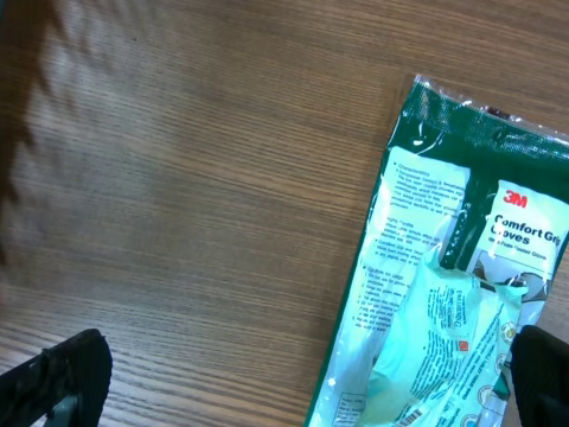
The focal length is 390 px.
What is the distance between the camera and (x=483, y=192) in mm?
234

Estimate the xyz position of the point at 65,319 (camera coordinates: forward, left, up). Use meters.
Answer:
(0.253, 0.139, -0.068)

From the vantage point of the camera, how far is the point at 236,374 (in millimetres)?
253

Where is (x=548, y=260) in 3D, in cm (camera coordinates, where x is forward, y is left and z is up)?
(23.5, -17.0, -3.0)

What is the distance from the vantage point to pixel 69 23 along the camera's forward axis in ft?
0.81

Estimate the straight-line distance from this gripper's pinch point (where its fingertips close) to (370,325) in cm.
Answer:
15.3

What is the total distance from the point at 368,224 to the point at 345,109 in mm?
76

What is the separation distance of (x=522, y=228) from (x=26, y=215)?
313 millimetres

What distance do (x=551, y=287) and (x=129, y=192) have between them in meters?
0.29

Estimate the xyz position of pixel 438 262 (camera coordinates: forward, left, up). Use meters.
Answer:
(0.225, -0.092, -0.029)

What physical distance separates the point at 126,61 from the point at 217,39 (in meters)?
0.06

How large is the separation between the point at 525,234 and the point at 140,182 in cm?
24.7

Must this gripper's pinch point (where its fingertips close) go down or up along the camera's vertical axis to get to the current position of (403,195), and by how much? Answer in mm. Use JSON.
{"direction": "up", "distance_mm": 45}

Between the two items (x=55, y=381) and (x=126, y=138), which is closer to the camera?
(x=55, y=381)

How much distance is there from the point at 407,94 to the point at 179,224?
170mm

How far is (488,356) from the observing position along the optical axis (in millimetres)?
204

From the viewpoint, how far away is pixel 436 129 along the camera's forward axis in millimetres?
238

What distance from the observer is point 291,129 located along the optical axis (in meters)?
0.25

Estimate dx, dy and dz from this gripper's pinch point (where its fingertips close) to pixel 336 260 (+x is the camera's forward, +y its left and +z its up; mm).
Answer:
(155, -28, 4)

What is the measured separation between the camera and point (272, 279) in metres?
0.25

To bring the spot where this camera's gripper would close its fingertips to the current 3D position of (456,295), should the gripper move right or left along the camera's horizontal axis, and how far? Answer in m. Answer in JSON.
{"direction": "right", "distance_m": 0.089}

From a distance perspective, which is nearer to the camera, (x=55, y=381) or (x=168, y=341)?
(x=55, y=381)

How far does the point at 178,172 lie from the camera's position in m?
0.25

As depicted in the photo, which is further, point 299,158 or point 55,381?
point 299,158

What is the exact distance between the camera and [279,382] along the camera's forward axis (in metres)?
0.25
